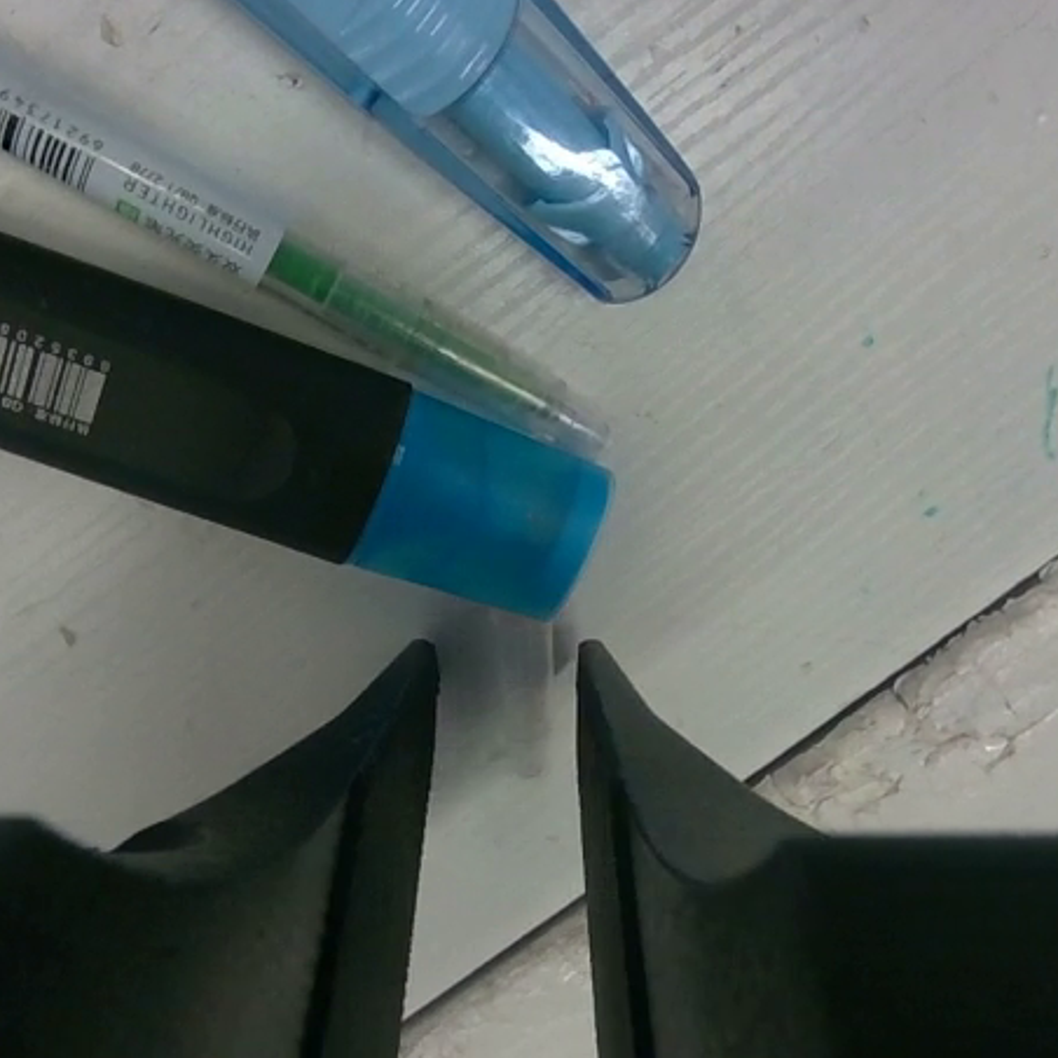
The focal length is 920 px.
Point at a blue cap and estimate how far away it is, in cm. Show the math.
Position in the image: (485, 504)
Edge pixels: (384, 477), (587, 556)
Size in the image = √((587 - 384)² + (556 - 477)²) = 218 px
True size ≈ 3.1 cm
Distance from the camera = focal length · true size / size in the image = 920 · 3.1 / 218 = 13.1 cm
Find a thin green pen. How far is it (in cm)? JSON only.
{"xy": [134, 176], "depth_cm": 10.7}
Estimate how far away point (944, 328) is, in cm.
14.5
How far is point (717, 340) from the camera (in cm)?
13.8
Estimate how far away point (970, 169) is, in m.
0.135
